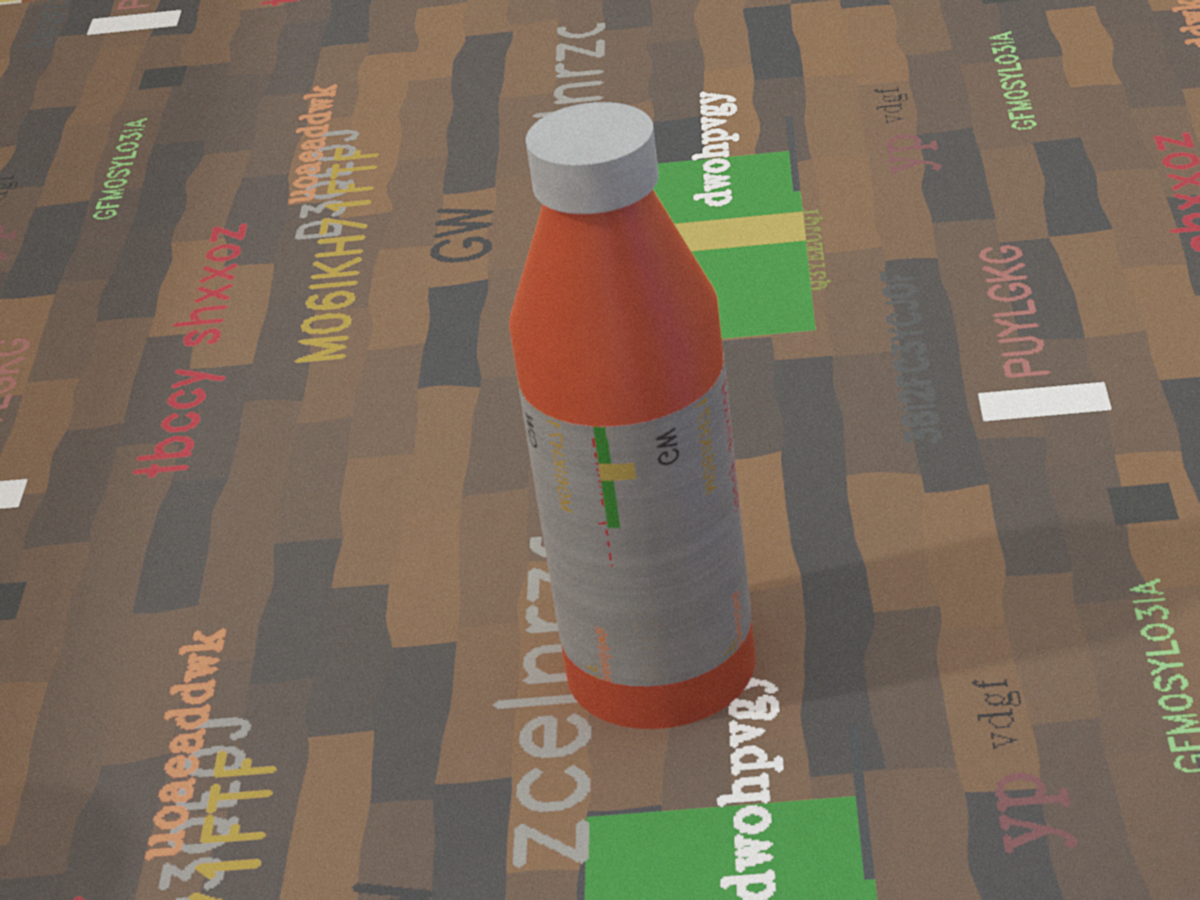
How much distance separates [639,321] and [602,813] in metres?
0.130

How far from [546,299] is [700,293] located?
0.124 ft

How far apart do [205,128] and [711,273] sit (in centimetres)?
23.8

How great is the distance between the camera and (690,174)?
0.909 m

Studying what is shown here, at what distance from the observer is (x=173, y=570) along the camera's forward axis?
752 millimetres

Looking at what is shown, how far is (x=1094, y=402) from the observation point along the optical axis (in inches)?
30.20

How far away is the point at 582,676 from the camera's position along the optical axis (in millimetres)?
672

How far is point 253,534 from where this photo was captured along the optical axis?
76.2 cm

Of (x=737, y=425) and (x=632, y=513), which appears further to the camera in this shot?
(x=737, y=425)

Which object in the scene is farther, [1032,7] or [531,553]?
[1032,7]

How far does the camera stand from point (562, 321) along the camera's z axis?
1.987 ft

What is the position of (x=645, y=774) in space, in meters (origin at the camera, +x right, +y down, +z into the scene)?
(0.012, 0.084, 0.657)

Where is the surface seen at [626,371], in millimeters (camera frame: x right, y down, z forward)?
(6, -19, 605)

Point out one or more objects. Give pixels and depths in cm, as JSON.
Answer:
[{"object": "bottle", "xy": [629, 431], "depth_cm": 61.5}]

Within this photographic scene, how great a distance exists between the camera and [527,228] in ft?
2.924

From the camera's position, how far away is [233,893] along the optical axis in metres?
0.639
